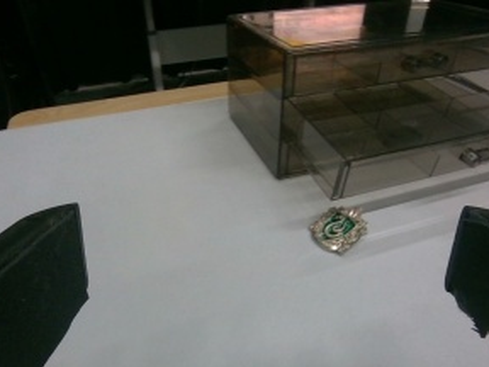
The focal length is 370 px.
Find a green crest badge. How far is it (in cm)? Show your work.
Position in the image: (340, 226)
Edge pixels: (320, 246), (359, 210)
Size in pixels = sqrt((359 - 320)**2 + (246 - 210)**2) = 53 px
Real size ~ 3.8 cm
Depth = focal length * real size / size in pixels = 370 * 3.8 / 53 = 26.5 cm
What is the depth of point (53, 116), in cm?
46.7
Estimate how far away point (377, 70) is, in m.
0.279
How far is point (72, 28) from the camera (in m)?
1.779
